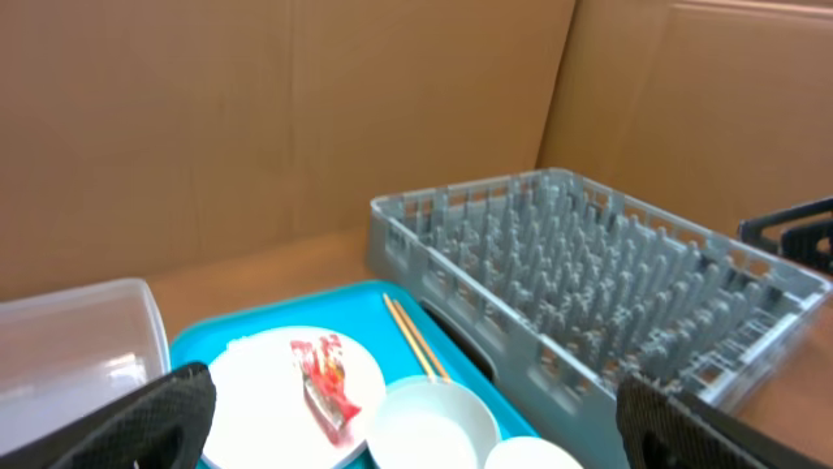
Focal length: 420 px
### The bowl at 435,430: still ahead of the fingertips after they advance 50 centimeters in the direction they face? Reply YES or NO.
NO

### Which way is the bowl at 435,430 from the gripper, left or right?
right

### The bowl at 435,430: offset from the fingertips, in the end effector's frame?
right by 1.8 centimeters; down by 28.9 centimeters; forward by 22.3 centimeters

